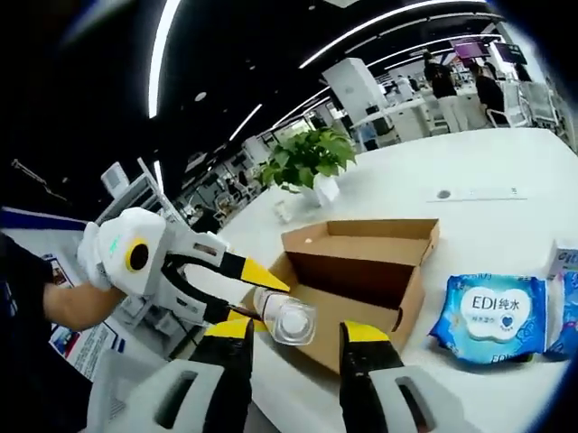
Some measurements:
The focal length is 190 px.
<question>Checking: how far is the point at (x=137, y=262) from my camera right now? No need to be exact.</question>
<answer>Around 114mm</answer>
<question>Checking: how far is the point at (x=241, y=152) from my camera right now? No need to be exact.</question>
<answer>Around 6165mm</answer>
<question>Checking: how far is the point at (x=208, y=301) from my camera right now? No need to be exact.</question>
<answer>Around 155mm</answer>
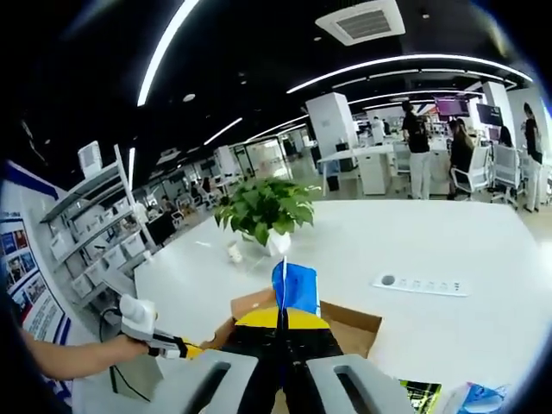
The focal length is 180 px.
<question>Checking: how far is the point at (x=360, y=90) from my camera right now? No need to be exact.</question>
<answer>Around 4651mm</answer>
<question>Checking: how far is the point at (x=367, y=258) from my camera right now? No need to be exact.</question>
<answer>Around 548mm</answer>
<question>Checking: how far is the point at (x=169, y=149) from my camera right now? No need to be exact.</question>
<answer>Around 4612mm</answer>
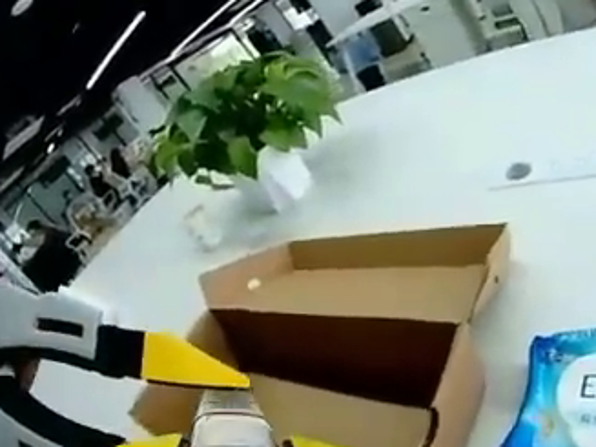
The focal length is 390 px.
<question>Checking: how far is the point at (x=562, y=227) from my camera right now? No need to be exact.</question>
<answer>Around 338mm</answer>
<question>Checking: how far is the point at (x=90, y=404) from my camera right now? No need to be exact.</question>
<answer>Around 557mm</answer>
<question>Checking: how far is the point at (x=358, y=407) from my camera right now? No need to be exact.</question>
<answer>Around 313mm</answer>
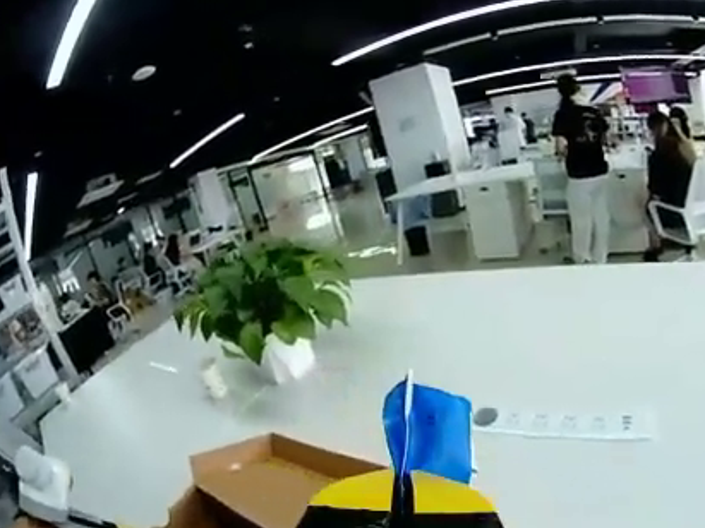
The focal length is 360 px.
<question>Checking: how far is the point at (x=422, y=446) from my camera right now? No need to be exact.</question>
<answer>Around 108mm</answer>
<question>Checking: how far is the point at (x=246, y=259) from my camera right now? No need to be exact.</question>
<answer>Around 682mm</answer>
<question>Checking: how far is the point at (x=210, y=187) from my camera right now? No need to be exact.</question>
<answer>Around 6096mm</answer>
